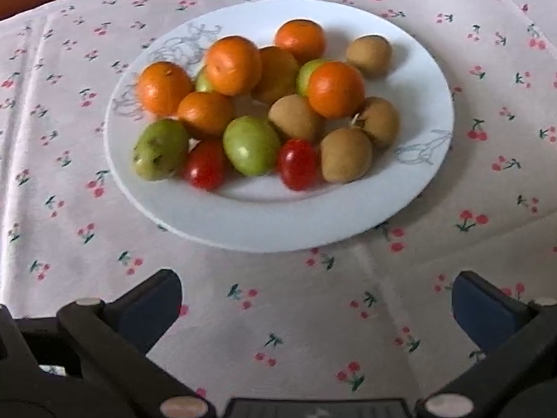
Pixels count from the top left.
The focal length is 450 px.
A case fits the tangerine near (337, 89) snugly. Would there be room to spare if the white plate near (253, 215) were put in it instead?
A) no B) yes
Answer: A) no
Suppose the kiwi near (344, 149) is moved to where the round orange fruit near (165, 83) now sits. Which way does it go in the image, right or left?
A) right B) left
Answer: B) left
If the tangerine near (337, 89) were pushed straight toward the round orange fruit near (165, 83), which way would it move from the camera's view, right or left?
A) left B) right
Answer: A) left
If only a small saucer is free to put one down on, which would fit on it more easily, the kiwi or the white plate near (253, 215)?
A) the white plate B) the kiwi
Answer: B) the kiwi
